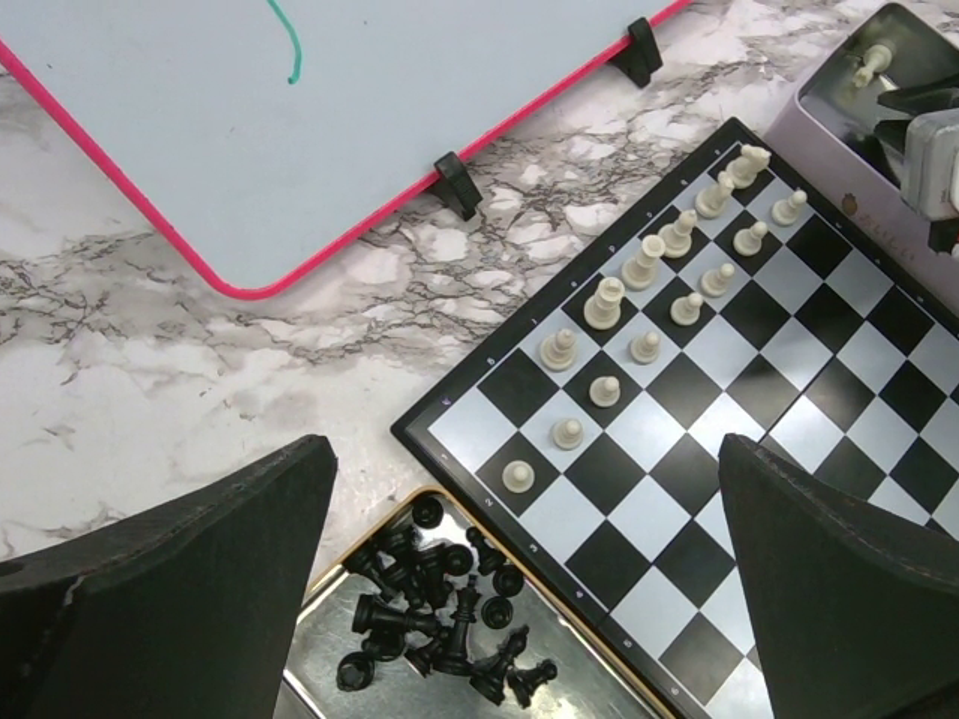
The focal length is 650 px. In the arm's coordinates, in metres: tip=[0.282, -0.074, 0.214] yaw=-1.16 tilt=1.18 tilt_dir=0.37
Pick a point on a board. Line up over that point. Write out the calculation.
Board: at (826, 366)
Where the gripper would land: (498, 517)
Offset right in the picture ≈ 0.183 m
Offset up in the picture ≈ 0.084 m
Picture right, in the arm's axes = (cos(yaw), sin(yaw)) = (cos(-1.16), sin(-1.16)) = (0.399, -0.917)
Picture up, in the arm's axes = (-sin(yaw), cos(yaw)) = (0.917, 0.399)
Move = offset right × picture right + offset up × picture up = 0.183 × (0.399, -0.917) + 0.084 × (0.917, 0.399) = (0.150, -0.134) m
Target = tip + move = (0.282, -0.074) + (0.150, -0.134) = (0.432, -0.208) m
Distance to move = √(0.150² + (-0.134)²) = 0.201 m
Lined up already (within 0.02 m)? 0.201 ≥ 0.02, so no
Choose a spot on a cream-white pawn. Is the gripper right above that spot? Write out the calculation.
Cream-white pawn: at (785, 210)
Where the gripper would land: (498, 517)
Offset right in the picture ≈ 0.164 m
Offset up in the picture ≈ 0.176 m
Picture right, in the arm's axes = (cos(yaw), sin(yaw)) = (cos(-1.16), sin(-1.16)) = (0.399, -0.917)
Picture up, in the arm's axes = (-sin(yaw), cos(yaw)) = (0.917, 0.399)
Move = offset right × picture right + offset up × picture up = 0.164 × (0.399, -0.917) + 0.176 × (0.917, 0.399) = (0.227, -0.080) m
Target = tip + move = (0.282, -0.074) + (0.227, -0.080) = (0.509, -0.154) m
Distance to move = √(0.227² + (-0.080)²) = 0.241 m
Lined up (within 0.02 m)? 0.241 ≥ 0.02, so no
